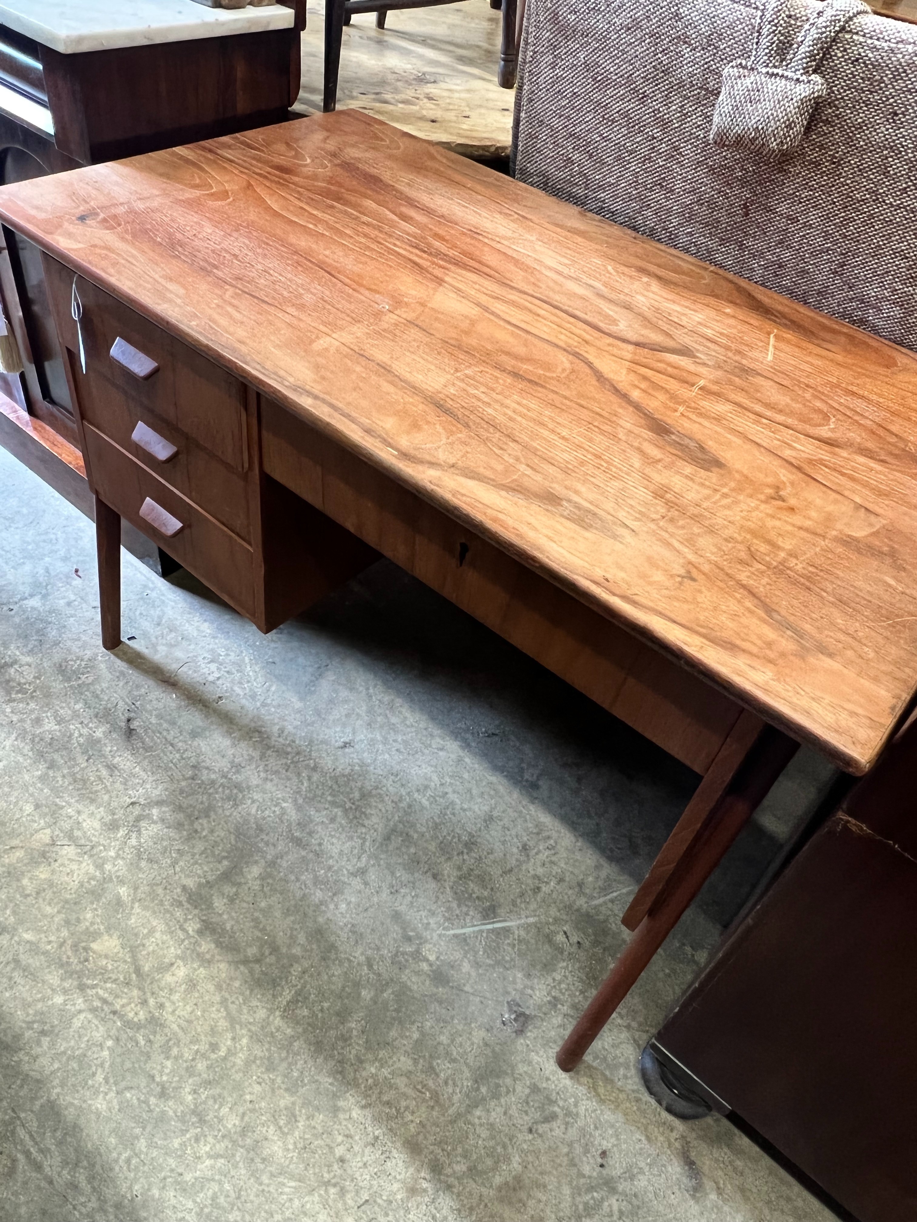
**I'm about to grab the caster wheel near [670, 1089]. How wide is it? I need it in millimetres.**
39 millimetres.

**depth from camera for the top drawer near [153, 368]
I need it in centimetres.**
124.9 centimetres.

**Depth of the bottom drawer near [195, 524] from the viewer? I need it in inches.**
54.7 inches.

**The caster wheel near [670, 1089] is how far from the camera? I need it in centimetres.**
135.1 centimetres.

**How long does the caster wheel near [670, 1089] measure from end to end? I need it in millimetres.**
111 millimetres.

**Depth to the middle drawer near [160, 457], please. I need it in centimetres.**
133.1 centimetres.

